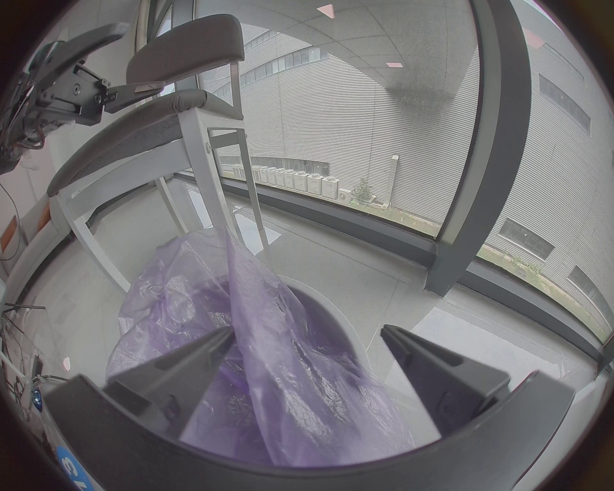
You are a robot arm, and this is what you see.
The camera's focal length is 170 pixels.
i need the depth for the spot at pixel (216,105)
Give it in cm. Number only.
17.0
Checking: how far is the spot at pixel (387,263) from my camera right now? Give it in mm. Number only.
495
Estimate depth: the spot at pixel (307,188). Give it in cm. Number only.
71.2
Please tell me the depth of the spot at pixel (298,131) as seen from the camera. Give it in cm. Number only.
58.6
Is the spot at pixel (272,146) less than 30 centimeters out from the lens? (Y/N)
N.
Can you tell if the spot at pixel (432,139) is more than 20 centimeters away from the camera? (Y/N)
Y.
